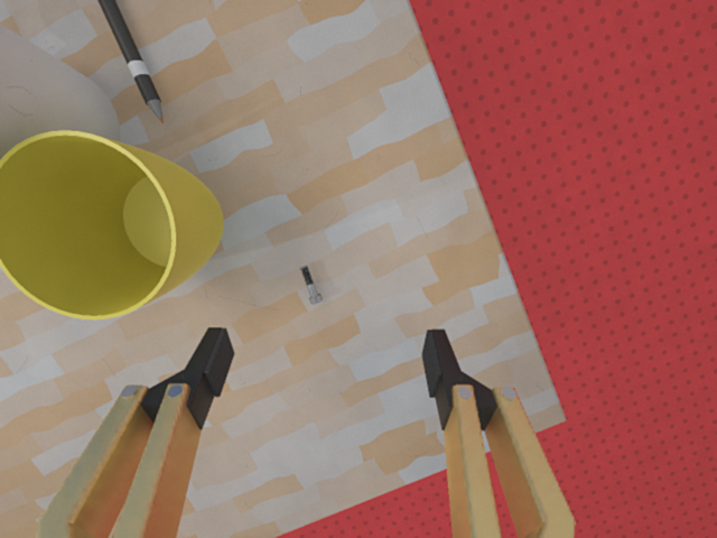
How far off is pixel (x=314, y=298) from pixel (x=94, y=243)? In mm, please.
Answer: 118mm.
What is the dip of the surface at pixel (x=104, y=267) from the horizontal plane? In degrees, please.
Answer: 83 deg.
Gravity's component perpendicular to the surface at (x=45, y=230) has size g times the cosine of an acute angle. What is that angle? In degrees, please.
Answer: 87 deg.
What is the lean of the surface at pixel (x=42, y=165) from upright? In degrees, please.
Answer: 1 deg.
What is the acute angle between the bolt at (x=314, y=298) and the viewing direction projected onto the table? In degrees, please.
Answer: 15 deg.
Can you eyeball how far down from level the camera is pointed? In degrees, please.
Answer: 79 deg.
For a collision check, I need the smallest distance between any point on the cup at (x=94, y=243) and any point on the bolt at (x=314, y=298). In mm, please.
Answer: 48mm.
